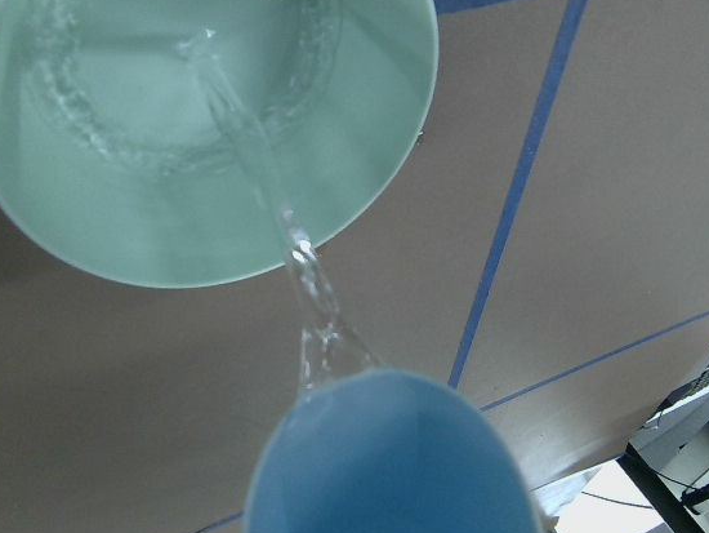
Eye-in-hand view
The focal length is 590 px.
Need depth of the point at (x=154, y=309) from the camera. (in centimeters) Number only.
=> 25.2
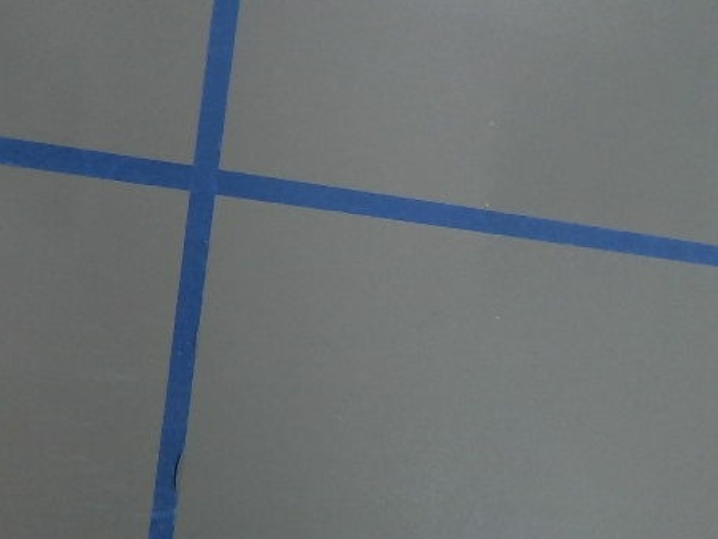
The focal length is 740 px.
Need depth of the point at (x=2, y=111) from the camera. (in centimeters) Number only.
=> 26.4
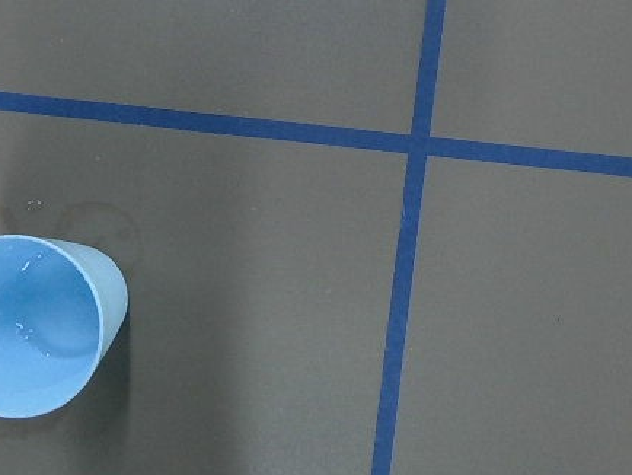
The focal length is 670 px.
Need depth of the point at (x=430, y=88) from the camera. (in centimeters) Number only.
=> 35.7
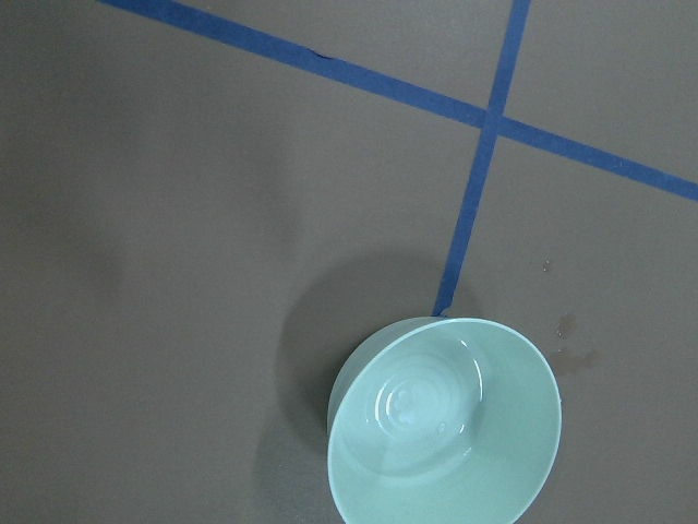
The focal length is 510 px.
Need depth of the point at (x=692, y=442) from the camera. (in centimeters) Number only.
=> 33.8
